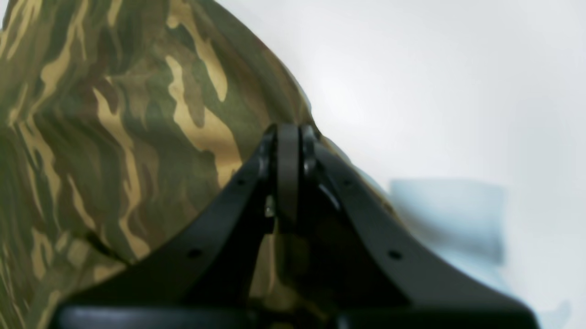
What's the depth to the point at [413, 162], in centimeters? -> 11 cm
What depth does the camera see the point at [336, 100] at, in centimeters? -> 12 cm
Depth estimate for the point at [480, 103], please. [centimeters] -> 10 cm
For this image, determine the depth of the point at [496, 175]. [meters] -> 0.10 m
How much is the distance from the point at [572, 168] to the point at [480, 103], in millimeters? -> 42 mm
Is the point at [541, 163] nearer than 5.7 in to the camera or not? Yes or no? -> yes
